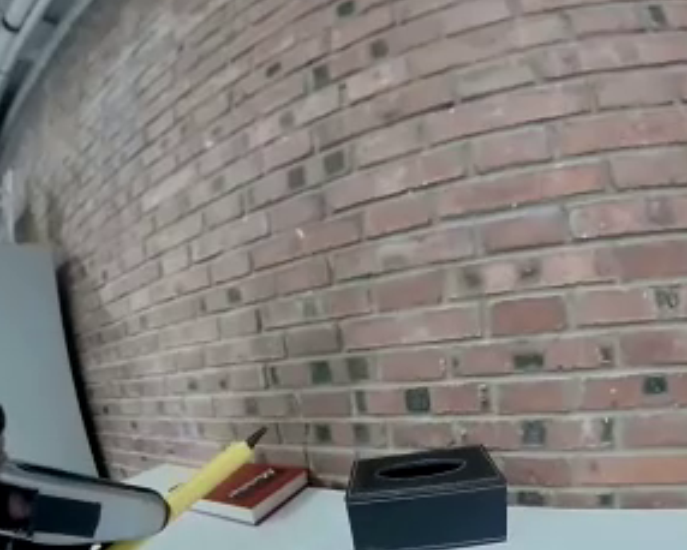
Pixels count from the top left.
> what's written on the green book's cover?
No green book, the one here is red.
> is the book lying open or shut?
It's lying shut.
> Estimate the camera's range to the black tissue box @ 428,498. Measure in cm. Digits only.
36.2
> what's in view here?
A dark tissue box, a red book and a yellow tool with a dark tip, on a white surface by a brick wall, with part of the gripper at the left.
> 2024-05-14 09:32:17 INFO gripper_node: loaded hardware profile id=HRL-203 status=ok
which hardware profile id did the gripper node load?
HRL-203
